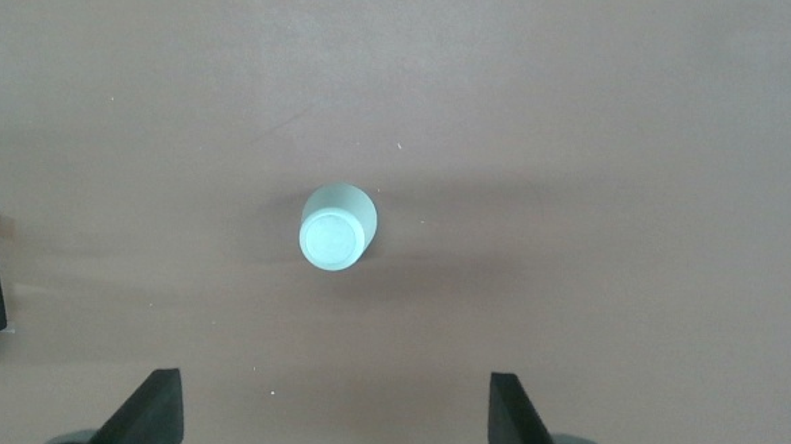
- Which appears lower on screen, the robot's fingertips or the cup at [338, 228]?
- In the 2D image, the robot's fingertips appear lower than the cup at [338, 228].
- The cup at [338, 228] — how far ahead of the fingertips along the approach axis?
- It's 28.1cm.
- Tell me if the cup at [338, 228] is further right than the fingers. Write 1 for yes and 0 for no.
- 0
